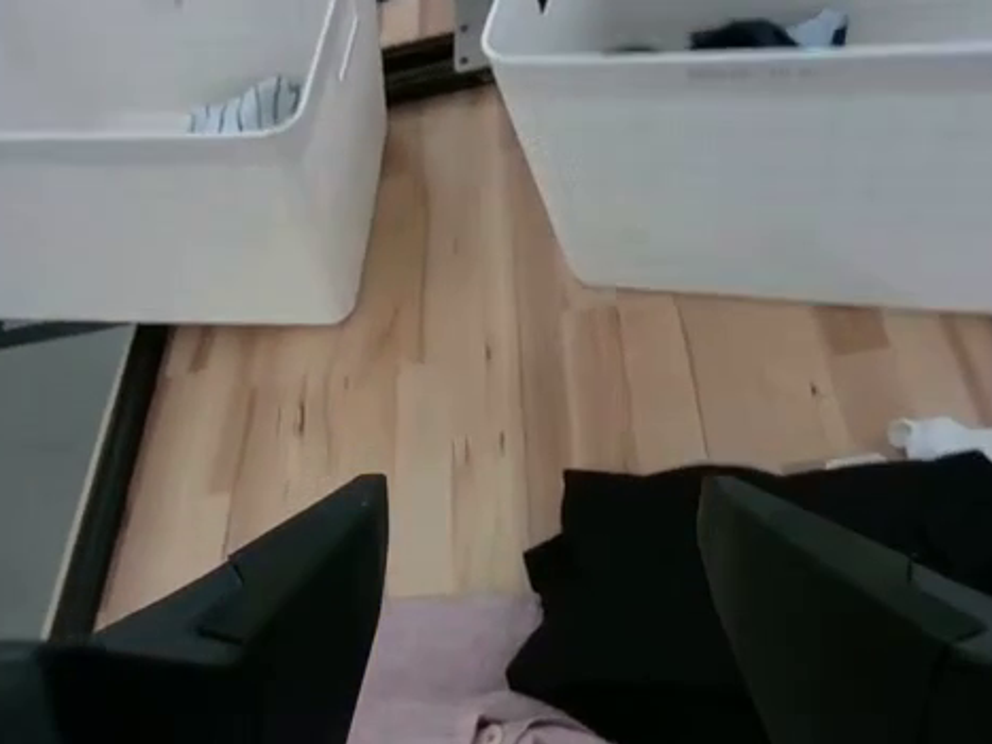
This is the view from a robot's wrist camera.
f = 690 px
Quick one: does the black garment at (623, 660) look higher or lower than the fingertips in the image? lower
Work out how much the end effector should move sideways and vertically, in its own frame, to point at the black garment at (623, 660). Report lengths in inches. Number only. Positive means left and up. [-2.3, -7.5]
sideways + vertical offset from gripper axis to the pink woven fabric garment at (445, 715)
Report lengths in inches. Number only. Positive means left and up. [+1.3, -8.7]
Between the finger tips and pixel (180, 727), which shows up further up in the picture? the finger tips
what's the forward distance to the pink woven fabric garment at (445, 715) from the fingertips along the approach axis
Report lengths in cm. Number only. 17.6
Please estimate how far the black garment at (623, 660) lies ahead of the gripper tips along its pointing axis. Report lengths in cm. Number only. 18.2
